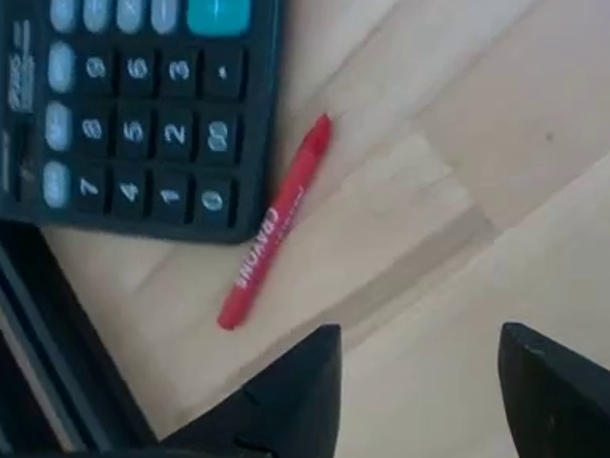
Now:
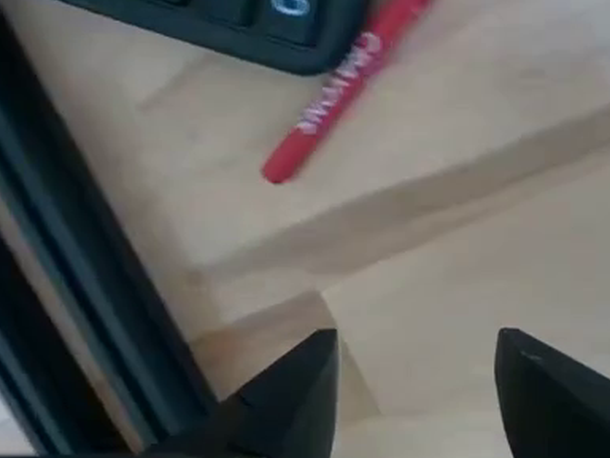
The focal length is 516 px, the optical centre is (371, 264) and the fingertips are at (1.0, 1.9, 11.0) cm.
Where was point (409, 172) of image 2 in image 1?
[320, 303]
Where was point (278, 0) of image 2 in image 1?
[206, 200]
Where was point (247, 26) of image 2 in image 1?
[189, 223]
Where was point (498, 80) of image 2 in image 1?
[368, 222]
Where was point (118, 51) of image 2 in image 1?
[115, 257]
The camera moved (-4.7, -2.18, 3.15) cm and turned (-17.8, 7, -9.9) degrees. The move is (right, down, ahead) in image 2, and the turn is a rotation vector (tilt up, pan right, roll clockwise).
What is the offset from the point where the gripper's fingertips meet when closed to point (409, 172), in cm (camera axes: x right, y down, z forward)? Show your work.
In image 1: (320, 303)
Lens distortion: small
With the camera's turn undone = (320, 303) rotated by (17.8, -7, 9.9) degrees = (261, 124)
Shift in x = 261 - 409 = -148 px
Pixels from centre = 261 - 371 = -110 px
Depth = (focal length * move right - pixels from centre * move ahead) / shift = (516 * (-4.7) - (-110) * 3.15) / (-148) = (-2425.2 - (-346.5)) / (-148) = -2078.7 / (-148) = 14.0 cm
Right of the camera = (x - centre x) * depth / focal length = (409 - 371) * 14.0 / 516 = 1.0 cm
Down from the camera = (y - centre y) * depth / focal length = (172 - 264) * 14.0 / 516 = -2.5 cm
Offset = (right, down, depth) - fingertips = (1.0, -2.5, 14.0) - (1.0, 1.9, 11.0) = (0.0, -4.4, 3.0) cm
Between the fingers? no
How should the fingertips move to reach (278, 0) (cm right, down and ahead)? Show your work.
In image 1: (206, 200)
Lens distortion: small
With the camera's turn undone = (206, 200) rotated by (17.8, -7, 9.9) degrees = (142, -22)
Shift in x = 142 - 278 = -136 px
Pixels from centre = 142 - 371 = -229 px
Depth = (focal length * move right - pixels from centre * move ahead) / shift = (516 * (-4.7) - (-229) * 3.15) / (-136) = (-2425.2 - (-721.35)) / (-136) = -1703.85 / (-136) = 12.5 cm
Right of the camera = (x - centre x) * depth / focal length = (278 - 371) * 12.5 / 516 = -2.3 cm
Down from the camera = (y - centre y) * depth / focal length = (0 - 264) * 12.5 / 516 = -6.4 cm
Offset = (right, down, depth) - fingertips = (-2.3, -6.4, 12.5) - (1.0, 1.9, 11.0) = (-3.3, -8.3, 1.5) cm
Between the fingers? no
